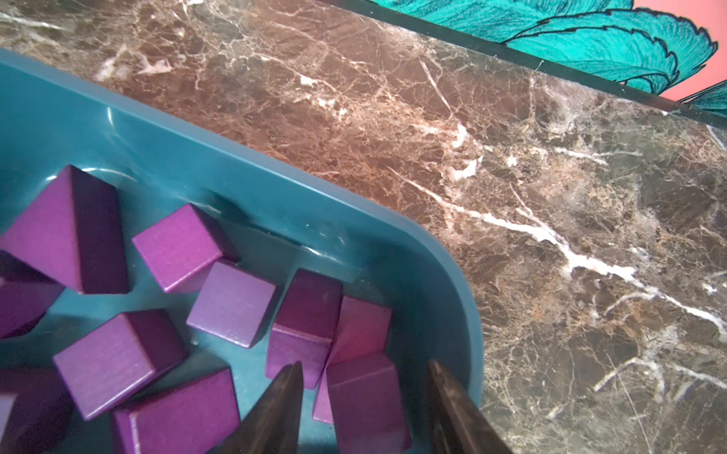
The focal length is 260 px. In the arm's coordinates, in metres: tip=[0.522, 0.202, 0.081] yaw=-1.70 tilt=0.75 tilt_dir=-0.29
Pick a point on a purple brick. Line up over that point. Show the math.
Purple brick: pixel (306, 319)
Where the gripper would land: (350, 360)
Error right in the picture ≈ -0.024 m
Error up in the picture ≈ 0.019 m
Picture right, in the arm's axes = (cos(yaw), sin(yaw)) = (cos(-1.70), sin(-1.70)) = (-0.129, -0.992)
Picture up, in the arm's axes = (-sin(yaw), cos(yaw)) = (0.992, -0.129)
Move = error right × picture right + error up × picture up = -0.024 × (-0.129, -0.992) + 0.019 × (0.992, -0.129) = (0.022, 0.021) m
Goal = tip + move = (0.522, 0.202) + (0.022, 0.021) = (0.544, 0.223) m
Length of the move = √(0.022² + 0.021²) = 0.030 m
Lined up already (within 0.02 m)? 0.030 ≥ 0.02, so no
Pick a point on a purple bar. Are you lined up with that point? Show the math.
Purple bar: pixel (180, 421)
Where the gripper would land: (350, 360)
Error right in the picture ≈ -0.078 m
Error up in the picture ≈ -0.023 m
Picture right, in the arm's axes = (cos(yaw), sin(yaw)) = (cos(-1.70), sin(-1.70)) = (-0.129, -0.992)
Picture up, in the arm's axes = (-sin(yaw), cos(yaw)) = (0.992, -0.129)
Move = error right × picture right + error up × picture up = -0.078 × (-0.129, -0.992) + (-0.023) × (0.992, -0.129) = (-0.013, 0.080) m
Goal = tip + move = (0.522, 0.202) + (-0.013, 0.080) = (0.509, 0.282) m
Length of the move = √((-0.013)² + 0.080²) = 0.081 m
Lined up (within 0.02 m)? 0.081 ≥ 0.02, so no
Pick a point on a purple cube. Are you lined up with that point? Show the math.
Purple cube: pixel (132, 349)
Where the gripper would land: (350, 360)
Error right in the picture ≈ -0.096 m
Error up in the picture ≈ 0.007 m
Picture right, in the arm's axes = (cos(yaw), sin(yaw)) = (cos(-1.70), sin(-1.70)) = (-0.129, -0.992)
Picture up, in the arm's axes = (-sin(yaw), cos(yaw)) = (0.992, -0.129)
Move = error right × picture right + error up × picture up = -0.096 × (-0.129, -0.992) + 0.007 × (0.992, -0.129) = (0.019, 0.094) m
Goal = tip + move = (0.522, 0.202) + (0.019, 0.094) = (0.541, 0.296) m
Length of the move = √(0.019² + 0.094²) = 0.096 m
Lined up (within 0.02 m)? 0.096 ≥ 0.02, so no
